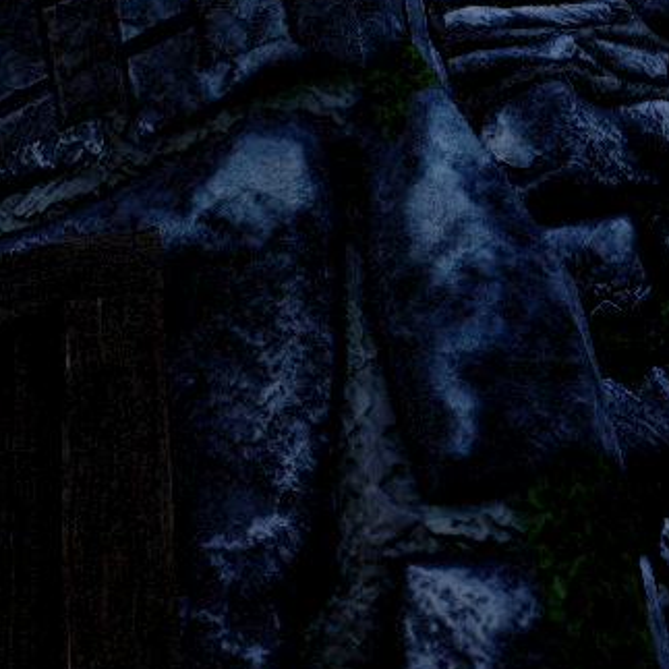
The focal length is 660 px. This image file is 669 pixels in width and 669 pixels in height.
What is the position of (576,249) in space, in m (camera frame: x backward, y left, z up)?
(-1.62, -0.61, 0.21)

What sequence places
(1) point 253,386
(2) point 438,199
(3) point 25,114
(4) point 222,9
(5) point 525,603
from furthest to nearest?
(3) point 25,114 > (4) point 222,9 > (1) point 253,386 > (2) point 438,199 > (5) point 525,603

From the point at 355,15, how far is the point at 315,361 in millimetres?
534

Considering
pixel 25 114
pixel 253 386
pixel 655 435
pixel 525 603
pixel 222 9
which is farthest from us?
pixel 655 435

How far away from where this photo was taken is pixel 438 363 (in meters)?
0.87

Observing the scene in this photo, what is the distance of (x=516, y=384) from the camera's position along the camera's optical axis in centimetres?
84

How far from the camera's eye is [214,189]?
1055 millimetres

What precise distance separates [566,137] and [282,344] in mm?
1038

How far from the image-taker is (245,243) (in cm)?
102

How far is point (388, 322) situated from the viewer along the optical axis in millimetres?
895

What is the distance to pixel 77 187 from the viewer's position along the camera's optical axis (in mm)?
1199

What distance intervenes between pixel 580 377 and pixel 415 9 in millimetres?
726

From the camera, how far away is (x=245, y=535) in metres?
0.96

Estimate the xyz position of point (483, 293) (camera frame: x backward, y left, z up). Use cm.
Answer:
(-86, -20, 6)

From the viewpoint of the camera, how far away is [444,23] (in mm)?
1706

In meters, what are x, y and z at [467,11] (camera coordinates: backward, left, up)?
(-1.72, -0.37, 0.90)

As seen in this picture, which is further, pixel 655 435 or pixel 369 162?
pixel 655 435

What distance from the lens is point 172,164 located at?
1102 millimetres

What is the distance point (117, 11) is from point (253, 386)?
74 cm

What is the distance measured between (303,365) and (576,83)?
1150 millimetres

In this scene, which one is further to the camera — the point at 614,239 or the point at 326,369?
the point at 614,239

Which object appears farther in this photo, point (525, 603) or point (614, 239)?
point (614, 239)

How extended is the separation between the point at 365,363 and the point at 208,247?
1.09 feet
